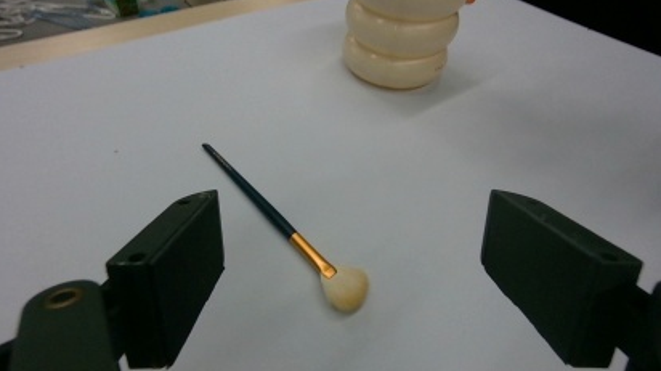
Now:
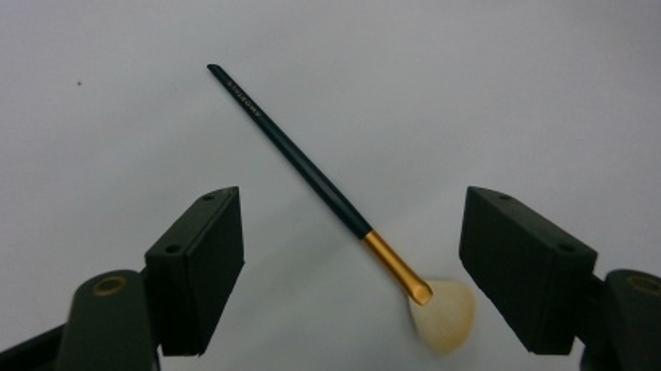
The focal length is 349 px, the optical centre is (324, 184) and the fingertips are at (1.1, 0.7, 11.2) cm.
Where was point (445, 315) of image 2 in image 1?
[345, 283]
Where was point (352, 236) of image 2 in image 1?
[284, 240]
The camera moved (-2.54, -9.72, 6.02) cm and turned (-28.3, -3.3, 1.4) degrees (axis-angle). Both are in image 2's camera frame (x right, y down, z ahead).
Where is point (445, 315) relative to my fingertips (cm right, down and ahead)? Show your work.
Same point in image 1: (345, 283)
Lens distortion: small
With the camera's turn undone = (345, 283) rotated by (28.3, 3.3, -1.4) degrees = (365, 106)
Parallax in y = 106 − 315 = -209 px
Pixels from centre = 106 − 184 = -78 px
Depth = (focal length × move down − pixels from centre × move ahead) ÷ parallax = (349 × (-9.72) − (-78) × 6.02) ÷ (-209) = (-3392.28 − (-469.56)) ÷ (-209) = -2922.72 ÷ (-209) = 14.0 cm
Right of the camera = (x − centre x) × depth ÷ focal length = (445 − 324) × 14.0 ÷ 349 = 4.9 cm
Down from the camera = (y − centre y) × depth ÷ focal length = (315 − 184) × 14.0 ÷ 349 = 5.3 cm
Offset = (right, down, depth) − fingertips = (4.9, 5.3, 14.0) − (1.1, 0.7, 11.2) = (3.8, 4.6, 2.8) cm
Would closing now pinch that exact spot? no
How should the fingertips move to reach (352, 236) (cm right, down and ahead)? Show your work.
Same point in image 1: (284, 240)
Lens distortion: small
With the camera's turn undone = (284, 240) rotated by (28.3, 3.3, -1.4) degrees = (303, 63)
Parallax in y = 63 − 236 = -173 px
Pixels from centre = 63 − 184 = -121 px
Depth = (focal length × move down − pixels from centre × move ahead) ÷ parallax = (349 × (-9.72) − (-121) × 6.02) ÷ (-173) = (-3392.28 − (-728.42)) ÷ (-173) = -2663.86 ÷ (-173) = 15.4 cm
Right of the camera = (x − centre x) × depth ÷ focal length = (352 − 324) × 15.4 ÷ 349 = 1.2 cm
Down from the camera = (y − centre y) × depth ÷ focal length = (236 − 184) × 15.4 ÷ 349 = 2.3 cm
Offset = (right, down, depth) − fingertips = (1.2, 2.3, 15.4) − (1.1, 0.7, 11.2) = (0.1, 1.6, 4.2) cm
Would closing now pinch that exact spot? no
